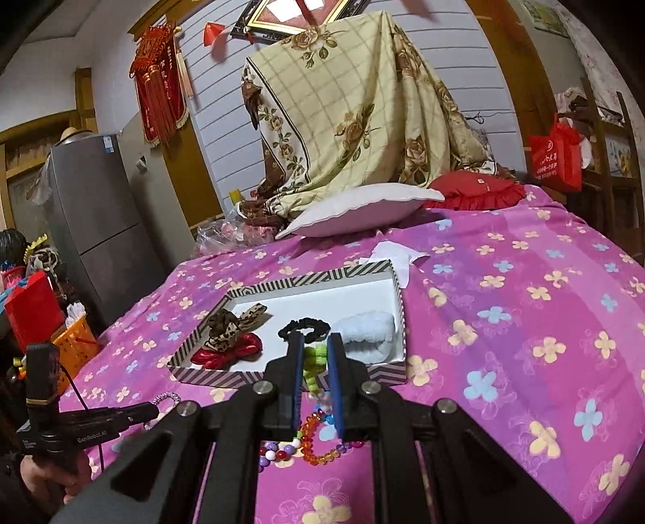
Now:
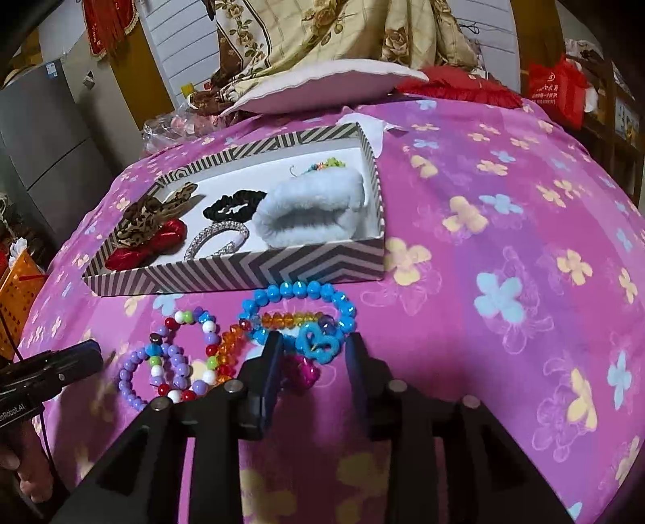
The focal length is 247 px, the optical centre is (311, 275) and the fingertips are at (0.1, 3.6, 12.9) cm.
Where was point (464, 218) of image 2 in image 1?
[461, 335]
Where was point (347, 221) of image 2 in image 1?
[384, 349]
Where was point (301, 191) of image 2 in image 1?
[355, 331]
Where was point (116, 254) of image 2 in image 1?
[200, 352]
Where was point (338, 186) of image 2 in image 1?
[378, 327]
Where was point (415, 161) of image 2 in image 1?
[432, 293]
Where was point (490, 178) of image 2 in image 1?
[489, 293]
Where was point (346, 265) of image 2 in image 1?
[383, 376]
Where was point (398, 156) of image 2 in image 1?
[420, 287]
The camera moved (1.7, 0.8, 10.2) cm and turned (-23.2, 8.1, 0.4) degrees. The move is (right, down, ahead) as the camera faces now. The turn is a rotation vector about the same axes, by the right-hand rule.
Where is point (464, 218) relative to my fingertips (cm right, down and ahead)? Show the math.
In image 1: (461, 335)
Lens distortion: too large to triangulate
Depth by eye: about 15.7 cm
Right of the camera: about 11.5 cm
Down from the camera: about -4.3 cm
Offset = (right, down, depth) - fingertips = (11.5, -4.3, 15.7) - (0.1, 3.6, 12.9) = (11.4, -7.9, 2.8) cm
If I closed now, would that point be between the fingertips? no
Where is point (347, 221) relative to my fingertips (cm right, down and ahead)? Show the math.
In image 1: (384, 349)
Lens distortion: too large to triangulate
Depth by eye: about 15.8 cm
Right of the camera = (x - centre x) * depth / focal length = (347 - 311) * 15.8 / 247 = 2.3 cm
Down from the camera = (y - centre y) * depth / focal length = (221 - 275) * 15.8 / 247 = -3.5 cm
Offset = (right, down, depth) - fingertips = (2.3, -3.5, 15.8) - (0.1, 3.6, 12.9) = (2.2, -7.1, 2.9) cm
If I closed now, would that point be between the fingertips? no
